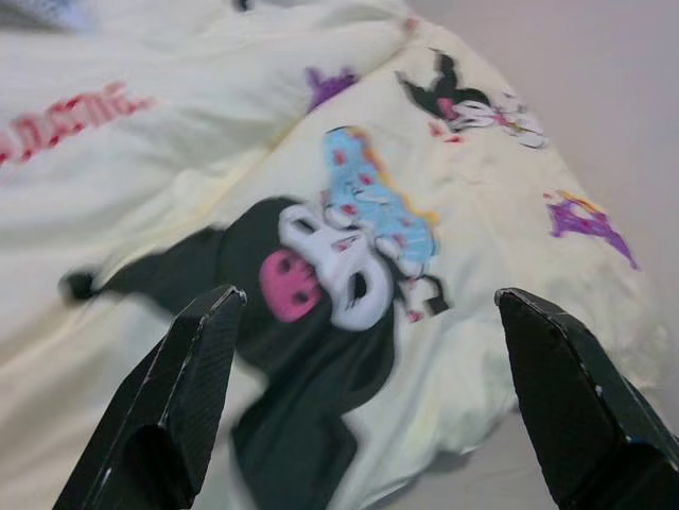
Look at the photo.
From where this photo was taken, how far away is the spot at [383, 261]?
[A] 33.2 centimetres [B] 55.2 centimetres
A
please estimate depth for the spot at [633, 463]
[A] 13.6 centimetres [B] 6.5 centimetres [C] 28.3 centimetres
B
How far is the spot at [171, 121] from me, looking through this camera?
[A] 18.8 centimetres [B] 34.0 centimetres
B
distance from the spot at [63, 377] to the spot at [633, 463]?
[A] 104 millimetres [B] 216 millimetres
B
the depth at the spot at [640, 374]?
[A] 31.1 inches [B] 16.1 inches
B
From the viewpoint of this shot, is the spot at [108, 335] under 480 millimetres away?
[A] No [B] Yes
B
